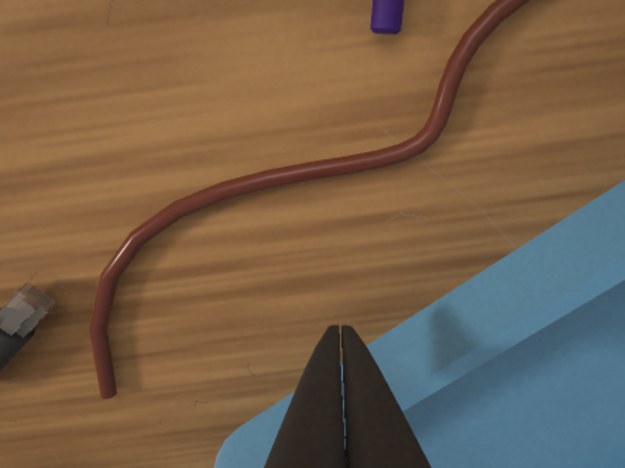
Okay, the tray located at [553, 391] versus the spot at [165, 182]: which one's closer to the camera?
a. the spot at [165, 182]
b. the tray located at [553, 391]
a
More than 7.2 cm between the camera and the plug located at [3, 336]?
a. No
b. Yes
b
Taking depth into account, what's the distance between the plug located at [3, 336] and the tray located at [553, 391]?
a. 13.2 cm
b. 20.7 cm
b
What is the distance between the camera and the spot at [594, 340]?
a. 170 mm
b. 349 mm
a
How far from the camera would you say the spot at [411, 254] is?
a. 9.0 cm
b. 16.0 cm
b
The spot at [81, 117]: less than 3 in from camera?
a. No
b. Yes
a
